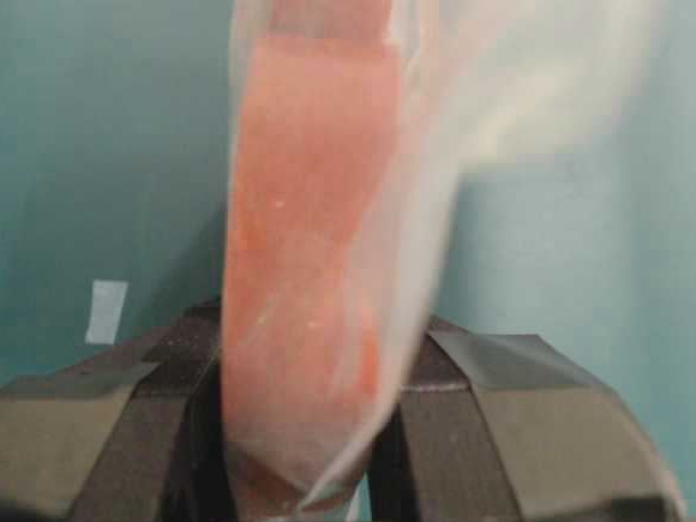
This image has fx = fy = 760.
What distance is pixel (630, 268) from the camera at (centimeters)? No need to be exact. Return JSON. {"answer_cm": 17}
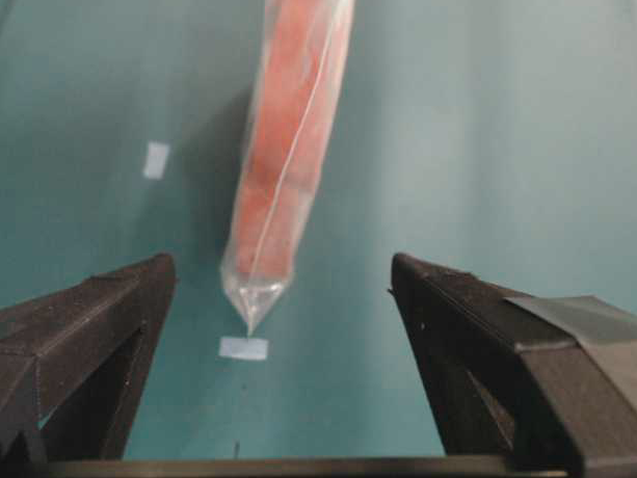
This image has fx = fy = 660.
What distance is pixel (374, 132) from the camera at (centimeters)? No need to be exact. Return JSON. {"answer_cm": 31}
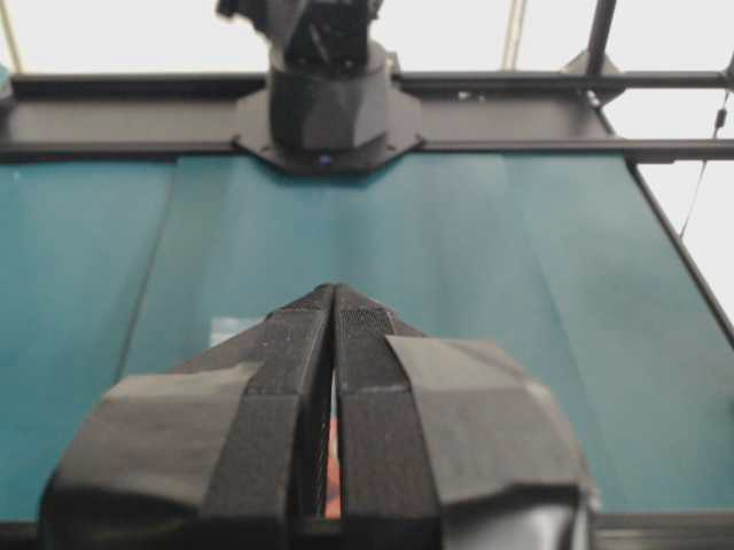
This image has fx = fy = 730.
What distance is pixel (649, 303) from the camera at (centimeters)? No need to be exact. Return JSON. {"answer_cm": 56}
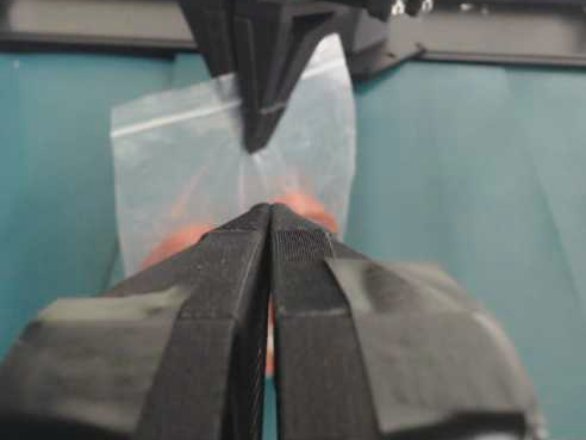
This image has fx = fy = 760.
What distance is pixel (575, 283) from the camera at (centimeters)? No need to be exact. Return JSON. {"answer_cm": 51}
